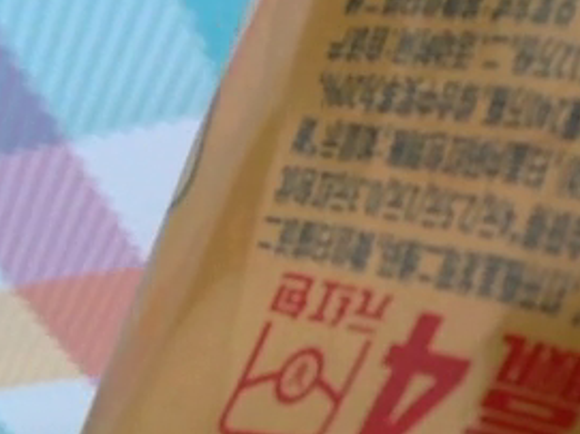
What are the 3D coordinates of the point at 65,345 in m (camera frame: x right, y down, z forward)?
(-0.142, 0.083, 0.556)

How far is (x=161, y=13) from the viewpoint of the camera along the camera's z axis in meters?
0.40

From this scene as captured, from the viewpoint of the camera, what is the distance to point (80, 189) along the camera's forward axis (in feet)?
1.53

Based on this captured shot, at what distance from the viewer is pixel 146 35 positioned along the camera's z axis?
1.322ft

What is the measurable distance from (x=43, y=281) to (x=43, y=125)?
114 mm

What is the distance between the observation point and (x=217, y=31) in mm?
396

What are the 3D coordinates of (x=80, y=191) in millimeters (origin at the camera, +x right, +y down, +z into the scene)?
(-108, -12, 468)

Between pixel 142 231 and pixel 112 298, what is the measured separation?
61 mm

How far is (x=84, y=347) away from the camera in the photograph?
55.6cm

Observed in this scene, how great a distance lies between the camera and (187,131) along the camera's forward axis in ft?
1.42

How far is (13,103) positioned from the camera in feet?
1.43

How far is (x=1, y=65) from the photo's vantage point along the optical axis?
42.3cm
